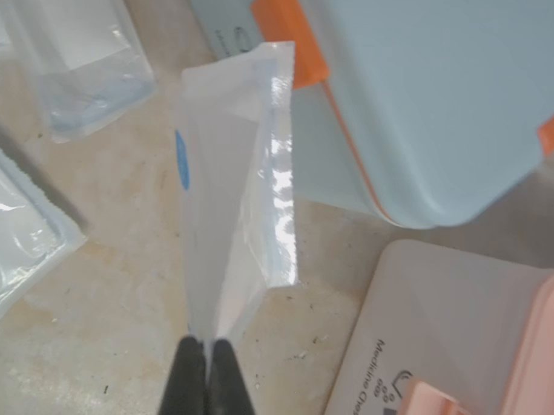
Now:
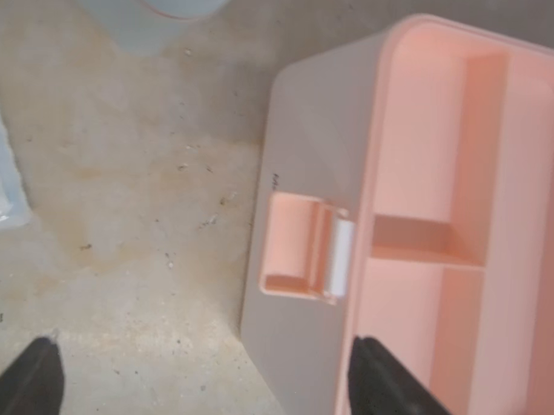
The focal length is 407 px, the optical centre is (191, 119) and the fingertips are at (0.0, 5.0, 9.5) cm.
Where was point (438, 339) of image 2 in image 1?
out of view
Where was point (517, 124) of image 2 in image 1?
out of view
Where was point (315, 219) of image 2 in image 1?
out of view
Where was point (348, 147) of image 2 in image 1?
[488, 362]
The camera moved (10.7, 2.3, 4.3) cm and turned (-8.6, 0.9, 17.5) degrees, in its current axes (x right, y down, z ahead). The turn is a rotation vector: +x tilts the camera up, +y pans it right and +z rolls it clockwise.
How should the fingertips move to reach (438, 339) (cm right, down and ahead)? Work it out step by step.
Match in image 1: out of view, so can't triangulate
Depth ≈ 22.9 cm
Right of the camera ≈ 13.9 cm
Down from the camera ≈ 11.6 cm
From the fingertips = (right, down, depth) − fingertips = (13.9, 11.6, 22.9) − (0.0, 5.0, 9.5) = (13.9, 6.6, 13.4) cm
Between the fingers? no
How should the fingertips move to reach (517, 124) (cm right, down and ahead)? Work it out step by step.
Match in image 1: out of view, so can't triangulate
Depth ≈ 22.1 cm
Right of the camera = (x − centre x) × depth / focal length = (517 − 191) × 22.1 / 407 = 17.7 cm
Down from the camera = (y − centre y) × depth / focal length = (124 − 119) × 22.1 / 407 = 0.3 cm
From the fingertips = (right, down, depth) − fingertips = (17.7, 0.3, 22.1) − (0.0, 5.0, 9.5) = (17.7, -4.7, 12.6) cm
Between the fingers? no
